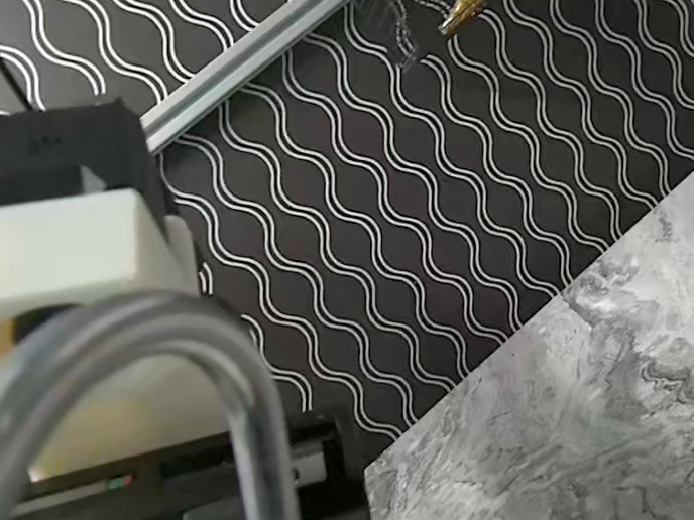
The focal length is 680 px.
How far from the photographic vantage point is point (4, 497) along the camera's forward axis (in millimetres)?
72

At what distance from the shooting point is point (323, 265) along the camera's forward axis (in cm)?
77.7

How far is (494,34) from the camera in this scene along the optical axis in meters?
0.756

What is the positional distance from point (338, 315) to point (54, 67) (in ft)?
1.172

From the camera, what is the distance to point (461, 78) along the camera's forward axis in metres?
0.759

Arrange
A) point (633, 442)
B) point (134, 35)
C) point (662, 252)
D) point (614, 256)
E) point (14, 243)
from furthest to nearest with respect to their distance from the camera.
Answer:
point (134, 35)
point (614, 256)
point (662, 252)
point (633, 442)
point (14, 243)

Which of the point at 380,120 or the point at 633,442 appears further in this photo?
the point at 380,120

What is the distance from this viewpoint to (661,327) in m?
0.503

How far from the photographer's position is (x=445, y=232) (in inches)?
30.64

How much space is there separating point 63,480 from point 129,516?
0.078 feet

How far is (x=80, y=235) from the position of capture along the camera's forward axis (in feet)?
0.420

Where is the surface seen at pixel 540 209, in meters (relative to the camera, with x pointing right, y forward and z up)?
(0.234, 0.780, 0.058)

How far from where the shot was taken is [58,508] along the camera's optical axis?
17.5cm

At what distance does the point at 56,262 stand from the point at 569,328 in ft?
1.889

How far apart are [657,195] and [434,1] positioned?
34.6 cm

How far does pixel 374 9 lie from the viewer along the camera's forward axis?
0.747 meters

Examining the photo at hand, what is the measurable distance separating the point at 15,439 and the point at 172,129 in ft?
2.234

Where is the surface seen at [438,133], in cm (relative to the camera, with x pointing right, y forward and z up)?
(10.9, 76.5, 13.5)

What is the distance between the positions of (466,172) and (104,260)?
0.678m

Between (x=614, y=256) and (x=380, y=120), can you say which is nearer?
(x=614, y=256)

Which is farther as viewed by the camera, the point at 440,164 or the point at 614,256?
the point at 440,164

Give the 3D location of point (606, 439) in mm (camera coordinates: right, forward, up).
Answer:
(182, 443, -118)

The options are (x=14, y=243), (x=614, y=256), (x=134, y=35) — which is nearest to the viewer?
(x=14, y=243)
